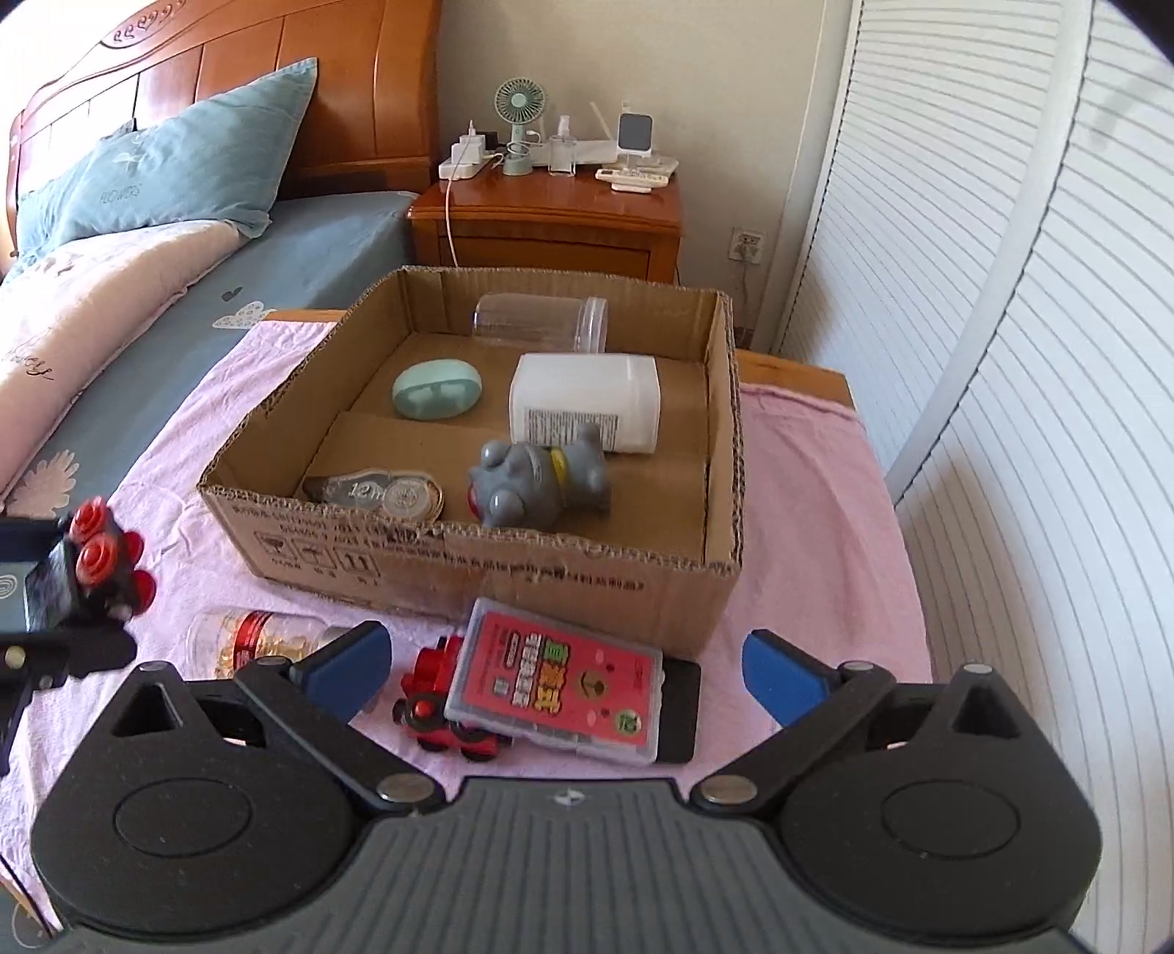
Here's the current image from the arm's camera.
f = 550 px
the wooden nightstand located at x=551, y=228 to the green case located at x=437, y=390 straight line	63.7 centimetres
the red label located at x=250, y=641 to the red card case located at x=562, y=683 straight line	13.9 centimetres
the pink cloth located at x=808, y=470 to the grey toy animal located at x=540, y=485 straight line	19.5 centimetres
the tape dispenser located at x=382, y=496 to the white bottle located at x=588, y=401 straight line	12.4 centimetres
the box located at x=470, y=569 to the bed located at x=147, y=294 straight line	79.7 centimetres
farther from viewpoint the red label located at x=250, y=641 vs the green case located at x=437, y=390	The green case
